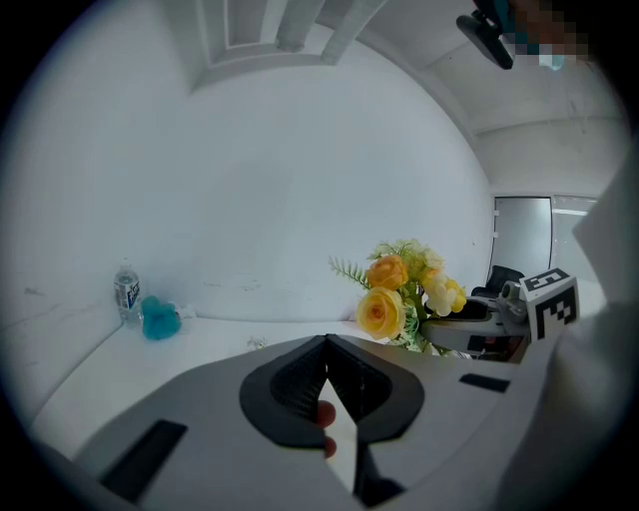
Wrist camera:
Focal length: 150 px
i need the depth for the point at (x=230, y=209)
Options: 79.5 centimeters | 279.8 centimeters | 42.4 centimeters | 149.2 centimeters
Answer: 42.4 centimeters
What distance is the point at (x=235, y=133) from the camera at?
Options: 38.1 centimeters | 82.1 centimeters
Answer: 38.1 centimeters
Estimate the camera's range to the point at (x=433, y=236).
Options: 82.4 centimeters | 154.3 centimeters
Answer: 82.4 centimeters
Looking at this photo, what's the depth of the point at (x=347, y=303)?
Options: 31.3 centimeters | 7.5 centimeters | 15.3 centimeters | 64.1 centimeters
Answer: 64.1 centimeters
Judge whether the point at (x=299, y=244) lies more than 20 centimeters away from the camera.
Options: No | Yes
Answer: Yes
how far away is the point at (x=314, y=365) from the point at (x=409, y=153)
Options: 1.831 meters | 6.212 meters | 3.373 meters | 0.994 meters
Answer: 0.994 meters
